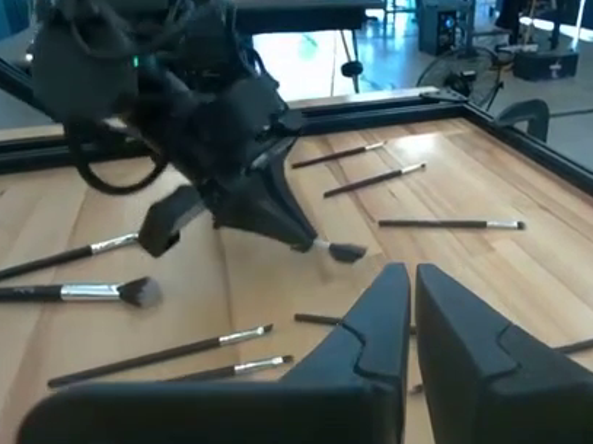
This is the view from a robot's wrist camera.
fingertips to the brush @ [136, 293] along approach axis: 21.3cm
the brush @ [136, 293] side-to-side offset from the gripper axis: left by 18.5cm
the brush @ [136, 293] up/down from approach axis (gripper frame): down by 13.2cm
